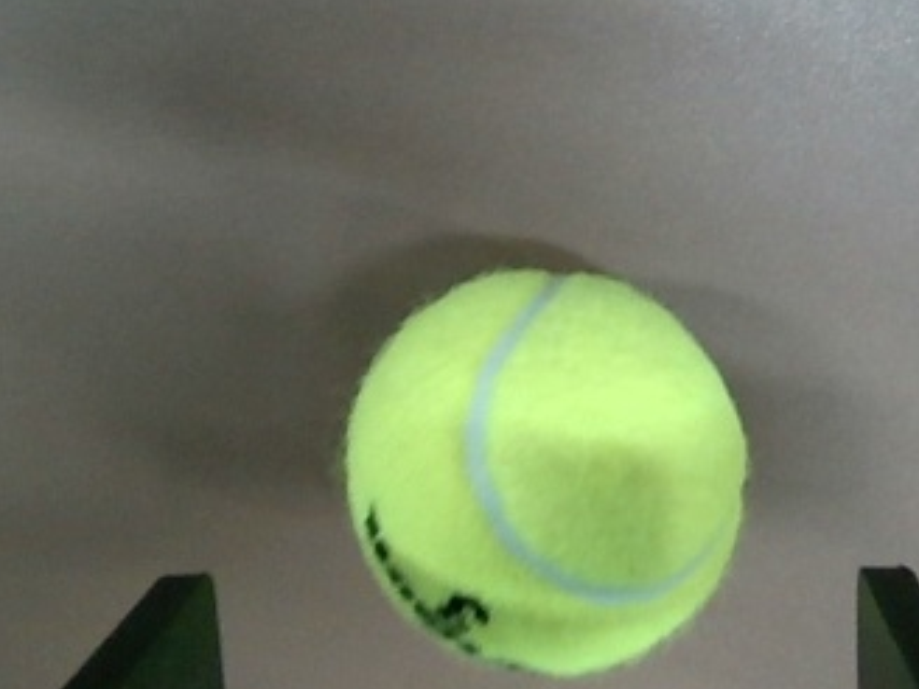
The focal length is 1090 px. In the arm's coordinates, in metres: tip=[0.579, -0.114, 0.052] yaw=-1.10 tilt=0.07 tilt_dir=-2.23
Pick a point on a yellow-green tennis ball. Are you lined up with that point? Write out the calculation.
Yellow-green tennis ball: pixel (544, 449)
Spot straight below the gripper: (540, 594)
Offset right in the picture: about 0.002 m
Offset up in the picture: about 0.024 m
Picture right, in the arm's axes = (cos(yaw), sin(yaw)) = (cos(-1.10), sin(-1.10)) = (0.454, -0.891)
Picture up, in the arm's axes = (-sin(yaw), cos(yaw)) = (0.891, 0.454)
Move = offset right * picture right + offset up * picture up = 0.002 * (0.454, -0.891) + 0.024 * (0.891, 0.454) = (0.022, 0.009) m
Goal = tip + move = (0.579, -0.114) + (0.022, 0.009) = (0.601, -0.105) m
Length of the move = sqrt(0.022^2 + 0.009^2) = 0.024 m
Lined up (within 0.02 m)? 0.024 >= 0.02, so no
